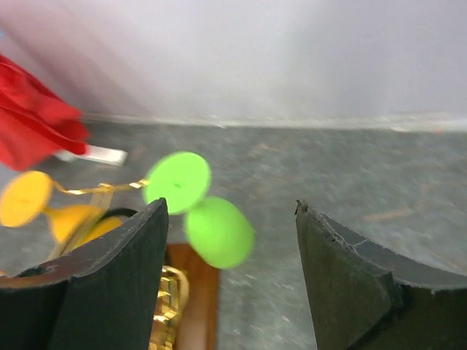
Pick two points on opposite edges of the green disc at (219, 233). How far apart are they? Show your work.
Real span: about 7.5 cm
Endpoints: (196, 252), (242, 215)
Apparent span = sqrt((242 - 196)^2 + (252 - 215)^2) = 59 px
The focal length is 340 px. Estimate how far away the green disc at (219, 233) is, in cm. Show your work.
Distance from the camera = focal length * real span / apparent span = 340 * 7.5 / 59 = 43.2 cm
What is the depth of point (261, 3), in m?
0.43
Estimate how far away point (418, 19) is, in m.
0.41
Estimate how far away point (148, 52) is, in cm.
56.9
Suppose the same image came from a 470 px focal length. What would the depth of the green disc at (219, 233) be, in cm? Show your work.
Distance from the camera = focal length * real span / apparent span = 470 * 7.5 / 59 = 59.7 cm
